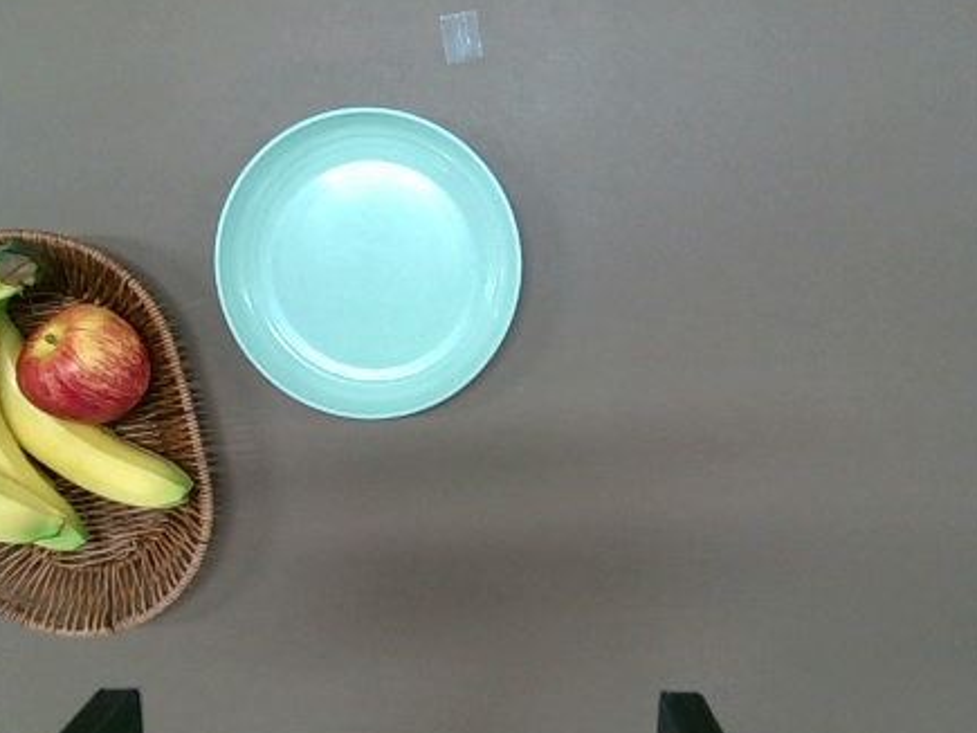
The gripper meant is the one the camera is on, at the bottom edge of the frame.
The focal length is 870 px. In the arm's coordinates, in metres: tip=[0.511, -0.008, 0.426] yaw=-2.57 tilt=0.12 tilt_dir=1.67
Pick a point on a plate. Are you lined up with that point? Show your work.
Plate: pixel (369, 246)
Where the gripper would land: (477, 353)
Error right in the image ≈ -0.070 m
Error up in the image ≈ 0.070 m
Image right, in the arm's axes = (cos(yaw), sin(yaw)) = (cos(-2.57), sin(-2.57)) = (-0.841, -0.541)
Image up, in the arm's axes = (-sin(yaw), cos(yaw)) = (0.541, -0.841)
Move = error right × image right + error up × image up = -0.070 × (-0.841, -0.541) + 0.070 × (0.541, -0.841) = (0.097, -0.021) m
Goal = tip + move = (0.511, -0.008) + (0.097, -0.021) = (0.608, -0.029) m
Length of the move = √(0.097² + (-0.021)²) = 0.099 m
Lined up (within 0.02 m)? 0.099 ≥ 0.02, so no
